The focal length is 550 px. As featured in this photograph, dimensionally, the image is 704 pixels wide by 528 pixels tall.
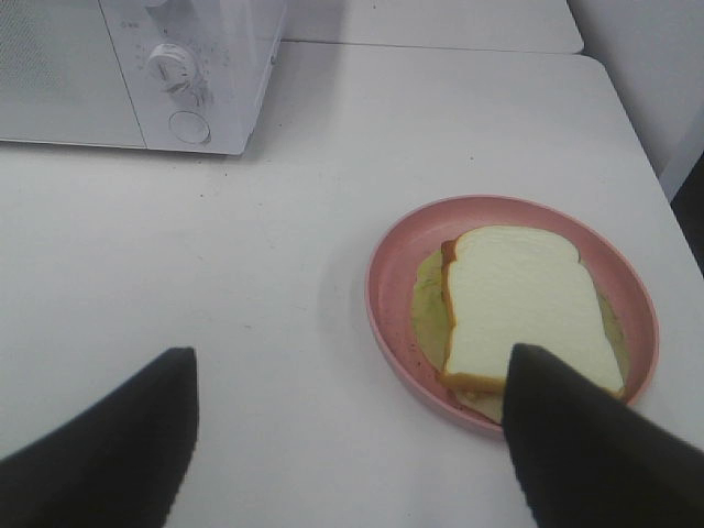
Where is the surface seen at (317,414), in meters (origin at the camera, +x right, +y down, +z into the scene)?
(-0.023, 0.115, 0.370)

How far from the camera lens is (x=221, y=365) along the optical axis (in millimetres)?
393

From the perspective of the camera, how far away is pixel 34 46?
1.489 feet

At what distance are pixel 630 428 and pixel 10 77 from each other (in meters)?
0.545

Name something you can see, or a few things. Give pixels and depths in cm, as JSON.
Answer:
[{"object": "sandwich", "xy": [517, 297], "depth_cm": 38.0}, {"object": "round pink plate", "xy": [505, 202], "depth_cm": 47.1}]

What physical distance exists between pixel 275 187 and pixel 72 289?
19.2 centimetres

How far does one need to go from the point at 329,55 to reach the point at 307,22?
85mm

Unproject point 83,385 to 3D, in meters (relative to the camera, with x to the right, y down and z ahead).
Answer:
(-0.185, 0.098, 0.382)

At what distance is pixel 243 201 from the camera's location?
0.505 meters

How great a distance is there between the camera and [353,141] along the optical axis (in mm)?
568

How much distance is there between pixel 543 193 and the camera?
0.522 m

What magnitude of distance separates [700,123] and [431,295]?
33.0cm

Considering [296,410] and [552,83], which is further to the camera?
[552,83]

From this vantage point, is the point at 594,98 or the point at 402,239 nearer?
the point at 402,239

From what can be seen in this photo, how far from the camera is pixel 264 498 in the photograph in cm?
33.4

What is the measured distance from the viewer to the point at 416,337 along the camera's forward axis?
1.298 feet

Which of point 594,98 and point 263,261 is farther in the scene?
point 594,98

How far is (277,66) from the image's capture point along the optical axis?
659 millimetres
